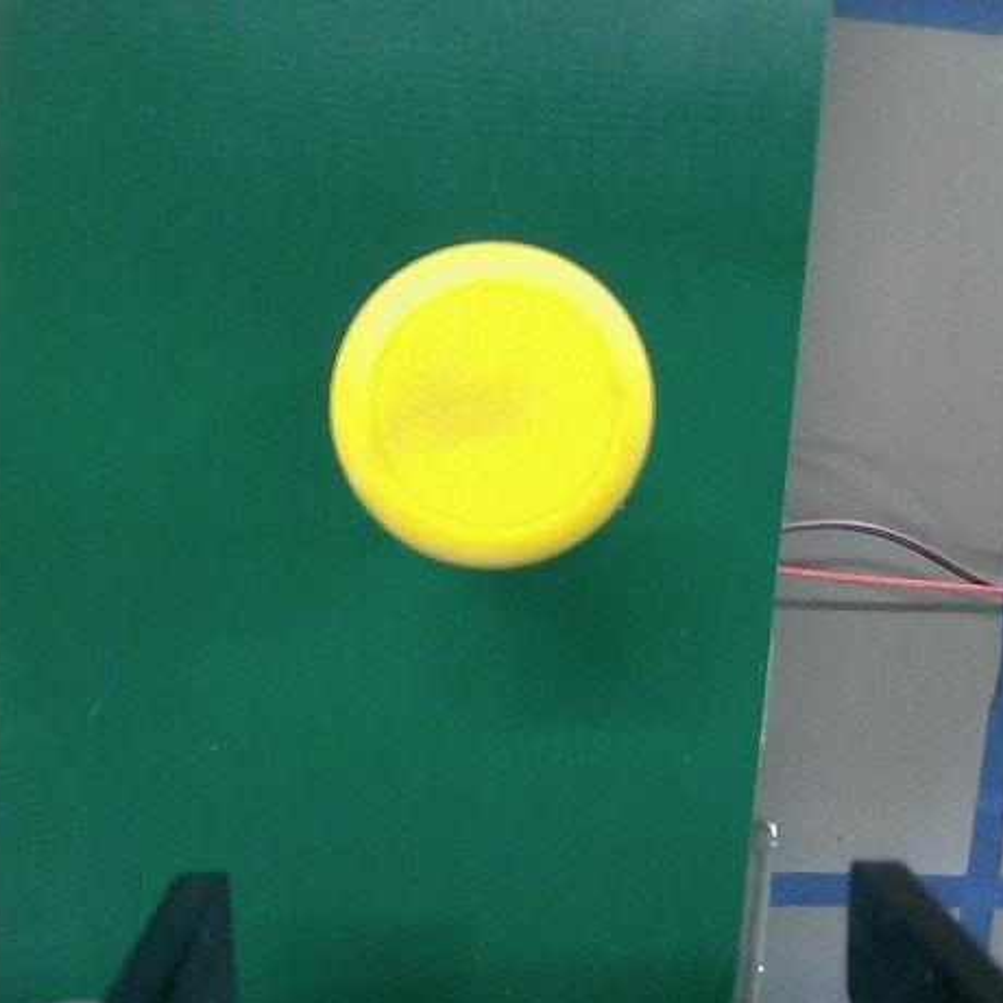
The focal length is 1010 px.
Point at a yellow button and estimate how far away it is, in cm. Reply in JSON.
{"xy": [493, 404], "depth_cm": 14.9}
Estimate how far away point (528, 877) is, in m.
0.202
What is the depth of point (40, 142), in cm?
17.7
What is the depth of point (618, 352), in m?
0.151
